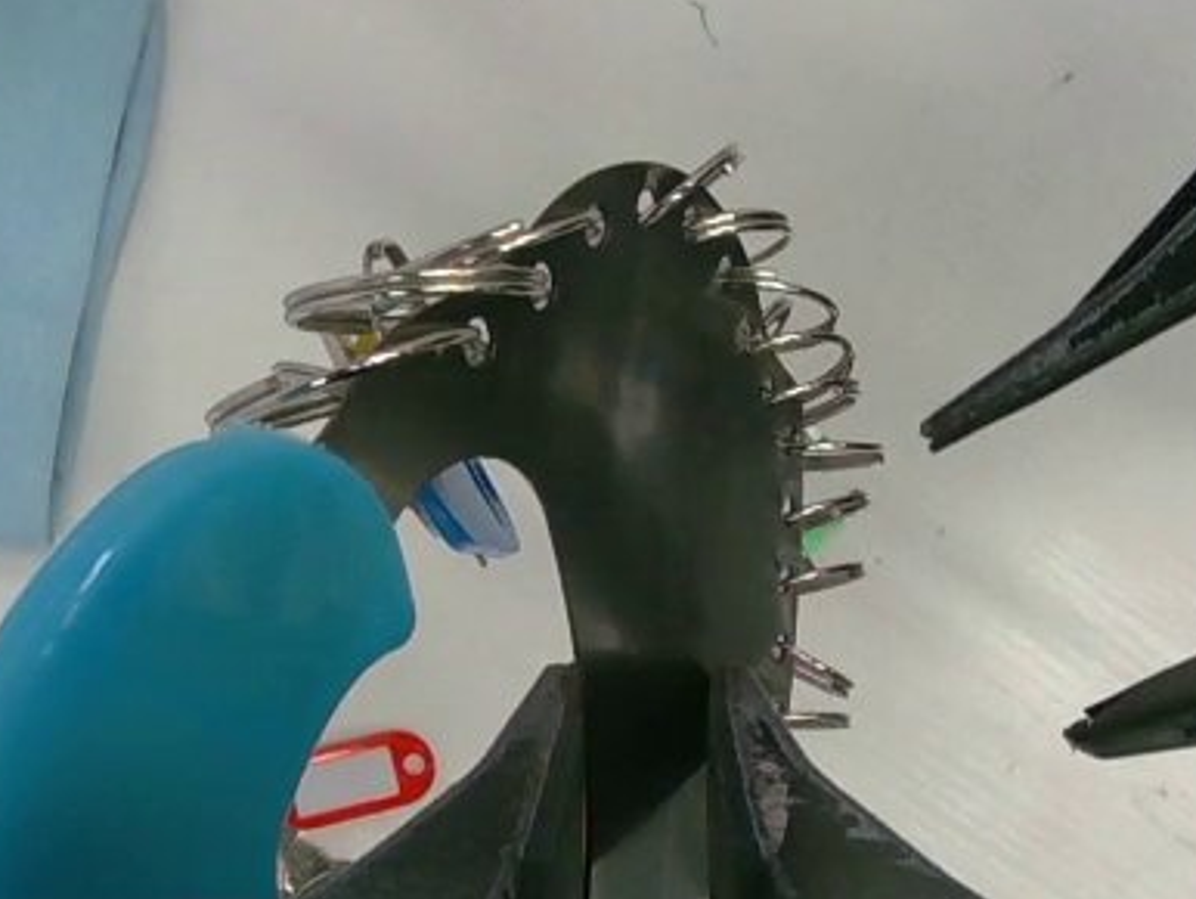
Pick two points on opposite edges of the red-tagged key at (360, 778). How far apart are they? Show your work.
Actual span ≈ 2.2 cm
Opposite edges: (350, 738), (369, 814)
Span in pixels = sqrt((369 - 350)^2 + (814 - 738)^2) = 78 px
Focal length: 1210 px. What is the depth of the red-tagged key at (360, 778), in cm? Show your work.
Distance from the camera = focal length * actual span / span in pixels = 1210 * 2.2 / 78 = 34.1 cm
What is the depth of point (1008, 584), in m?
0.356
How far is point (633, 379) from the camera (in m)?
0.131
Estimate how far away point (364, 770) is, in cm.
35.0
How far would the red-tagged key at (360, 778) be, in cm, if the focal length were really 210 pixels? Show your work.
Distance from the camera = focal length * actual span / span in pixels = 210 * 2.2 / 78 = 5.9 cm
